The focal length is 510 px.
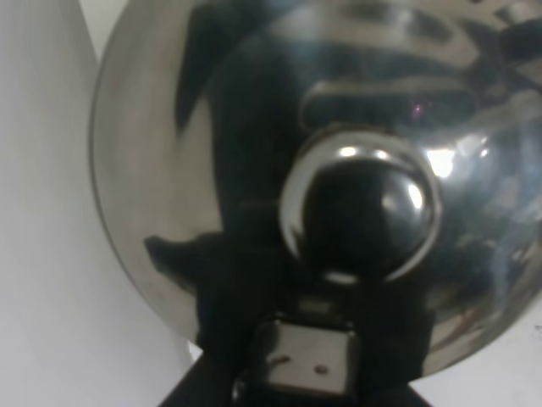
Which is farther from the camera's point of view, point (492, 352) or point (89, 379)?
point (89, 379)

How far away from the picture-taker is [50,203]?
0.990 feet

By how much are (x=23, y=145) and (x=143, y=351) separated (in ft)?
0.505

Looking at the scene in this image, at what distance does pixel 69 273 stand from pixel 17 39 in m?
0.138

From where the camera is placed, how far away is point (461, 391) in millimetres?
248

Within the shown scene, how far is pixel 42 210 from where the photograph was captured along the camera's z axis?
11.96 inches

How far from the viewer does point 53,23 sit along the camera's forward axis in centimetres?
25.2

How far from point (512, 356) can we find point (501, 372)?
1.2 centimetres

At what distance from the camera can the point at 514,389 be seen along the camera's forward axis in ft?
0.768

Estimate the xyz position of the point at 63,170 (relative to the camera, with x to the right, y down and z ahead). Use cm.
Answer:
(-12.0, -2.1, 29.2)

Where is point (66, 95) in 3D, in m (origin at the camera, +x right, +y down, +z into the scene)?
(-0.109, -0.058, 0.270)

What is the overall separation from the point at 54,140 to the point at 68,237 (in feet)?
0.201

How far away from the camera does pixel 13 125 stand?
0.934ft

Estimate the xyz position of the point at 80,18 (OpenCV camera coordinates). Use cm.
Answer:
(-9.1, -8.8, 24.3)

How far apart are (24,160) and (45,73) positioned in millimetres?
53

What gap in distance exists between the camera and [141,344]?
346mm

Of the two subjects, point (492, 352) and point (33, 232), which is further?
point (33, 232)

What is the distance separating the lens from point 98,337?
33.6 cm

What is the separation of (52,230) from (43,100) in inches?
3.08

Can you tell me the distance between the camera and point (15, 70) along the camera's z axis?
27.0 centimetres
